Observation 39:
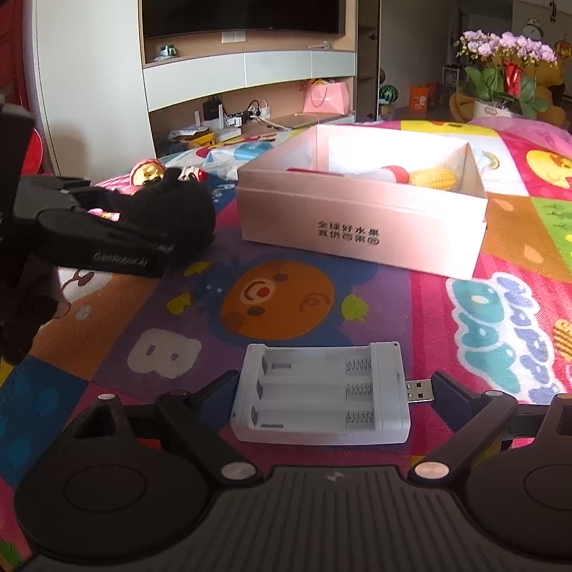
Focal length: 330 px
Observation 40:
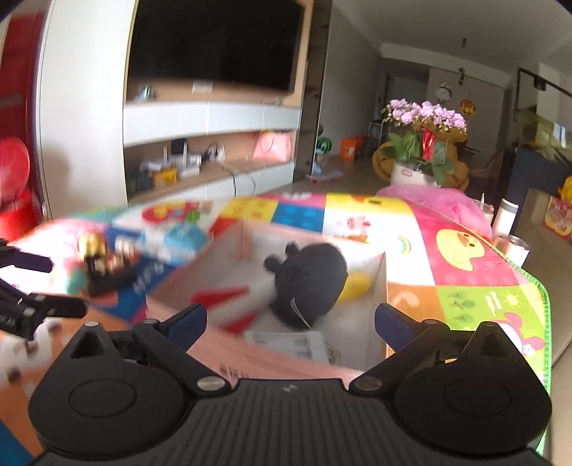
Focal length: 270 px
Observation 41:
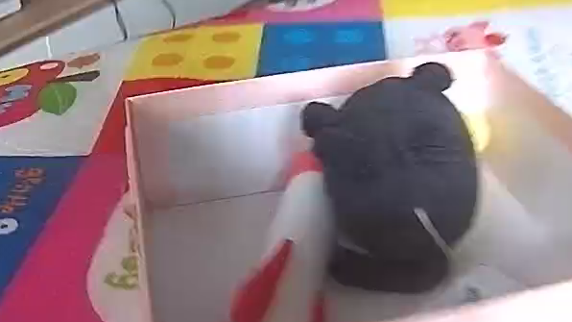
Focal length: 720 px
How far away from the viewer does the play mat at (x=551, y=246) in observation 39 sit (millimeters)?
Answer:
328
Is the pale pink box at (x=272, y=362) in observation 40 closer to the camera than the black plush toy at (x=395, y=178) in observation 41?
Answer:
yes
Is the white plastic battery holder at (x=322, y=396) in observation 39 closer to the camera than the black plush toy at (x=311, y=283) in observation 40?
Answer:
yes
